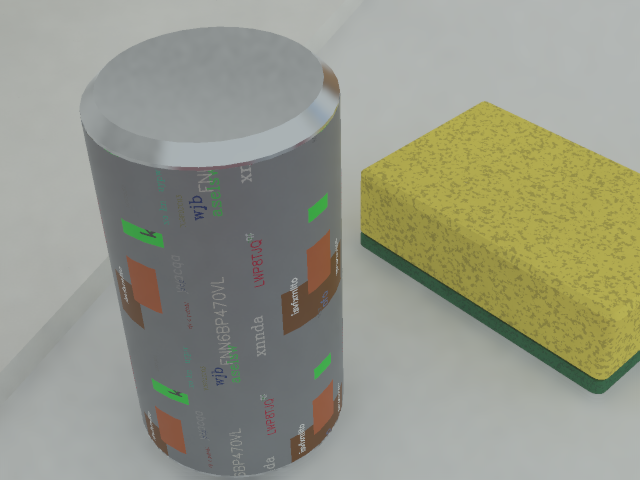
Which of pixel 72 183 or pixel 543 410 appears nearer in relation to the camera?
pixel 543 410

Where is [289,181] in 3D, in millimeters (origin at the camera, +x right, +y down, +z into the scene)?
(-7, -14, 234)

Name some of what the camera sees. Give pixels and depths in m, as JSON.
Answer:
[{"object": "sponge", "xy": [517, 237], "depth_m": 0.330}]

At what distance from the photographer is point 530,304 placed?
1.066ft

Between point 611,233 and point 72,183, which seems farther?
point 72,183

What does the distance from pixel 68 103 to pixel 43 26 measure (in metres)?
0.08

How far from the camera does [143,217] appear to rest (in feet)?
0.78

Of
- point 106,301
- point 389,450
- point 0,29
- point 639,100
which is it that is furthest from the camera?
point 0,29

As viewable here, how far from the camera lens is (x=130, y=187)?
0.23 meters

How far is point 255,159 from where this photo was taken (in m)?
0.23

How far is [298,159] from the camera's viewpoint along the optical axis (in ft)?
0.76

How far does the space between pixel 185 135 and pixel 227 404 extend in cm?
8.5

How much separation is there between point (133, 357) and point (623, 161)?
24.5 cm

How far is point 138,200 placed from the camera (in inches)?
9.22

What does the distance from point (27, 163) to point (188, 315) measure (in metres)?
0.19

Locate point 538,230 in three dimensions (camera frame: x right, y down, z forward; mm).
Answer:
(75, -3, 333)

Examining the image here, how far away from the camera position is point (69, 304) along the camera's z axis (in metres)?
0.35

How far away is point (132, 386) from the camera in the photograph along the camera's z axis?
330 mm
